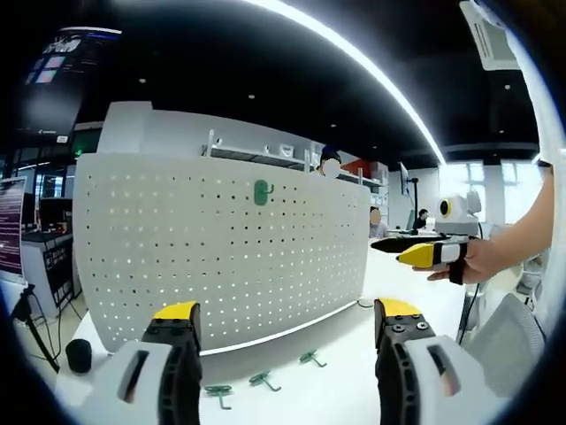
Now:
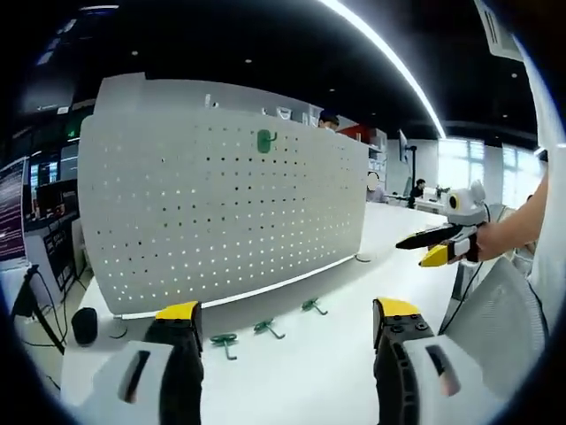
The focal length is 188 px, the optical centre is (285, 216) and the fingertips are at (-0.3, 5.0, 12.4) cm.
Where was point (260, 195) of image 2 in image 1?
[257, 248]
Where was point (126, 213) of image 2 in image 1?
[119, 247]
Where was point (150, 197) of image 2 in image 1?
[143, 234]
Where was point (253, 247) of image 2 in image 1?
[250, 300]
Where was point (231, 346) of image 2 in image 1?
[226, 396]
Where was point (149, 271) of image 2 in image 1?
[143, 305]
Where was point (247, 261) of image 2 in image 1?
[243, 314]
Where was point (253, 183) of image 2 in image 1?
[250, 237]
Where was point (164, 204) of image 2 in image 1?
[156, 242]
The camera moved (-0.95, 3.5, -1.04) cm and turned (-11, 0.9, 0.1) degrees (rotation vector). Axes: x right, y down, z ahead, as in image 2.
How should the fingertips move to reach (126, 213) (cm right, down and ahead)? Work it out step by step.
Same point in image 1: (119, 247)
Lens distortion: too large to triangulate
Depth by eye ≈ 21.4 cm
Right of the camera ≈ -25.0 cm
Down from the camera ≈ -0.4 cm
Offset = (right, down, depth) - fingertips = (-25.0, -0.4, 21.4) - (-0.3, 5.0, 12.4) = (-24.7, -5.4, 9.0) cm
Is that point where the fingertips would close? no
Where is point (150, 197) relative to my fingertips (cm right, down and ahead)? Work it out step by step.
Same point in image 1: (143, 234)
Lens distortion: too large to triangulate
Depth by eye ≈ 23.6 cm
Right of the camera ≈ -21.0 cm
Down from the camera ≈ -2.8 cm
Offset = (right, down, depth) - fingertips = (-21.0, -2.8, 23.6) - (-0.3, 5.0, 12.4) = (-20.7, -7.8, 11.2) cm
Is that point where the fingertips would close? no
